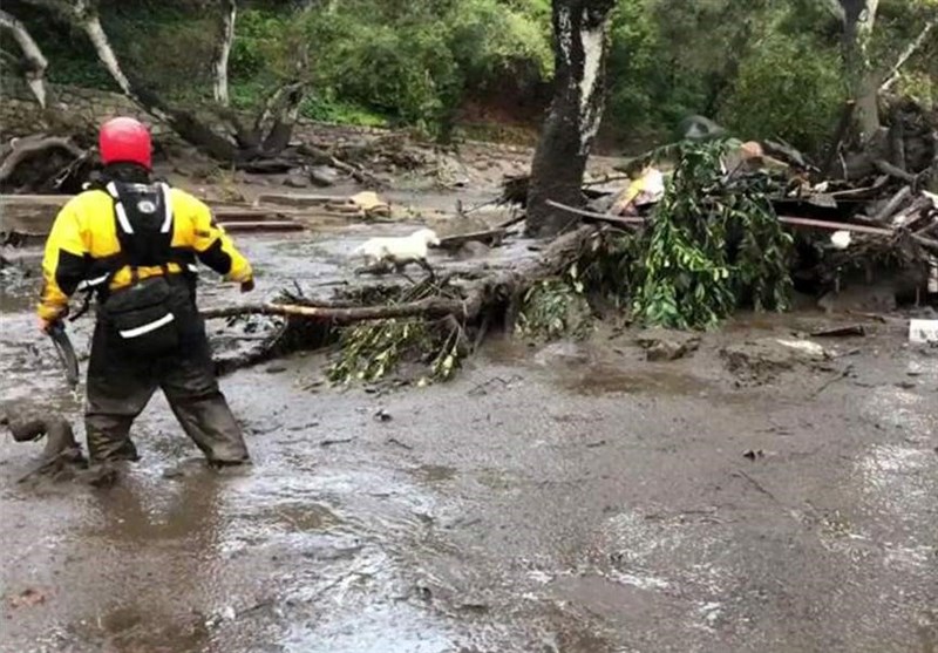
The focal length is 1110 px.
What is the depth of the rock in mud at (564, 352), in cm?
766.8
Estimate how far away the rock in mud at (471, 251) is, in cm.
1150.0
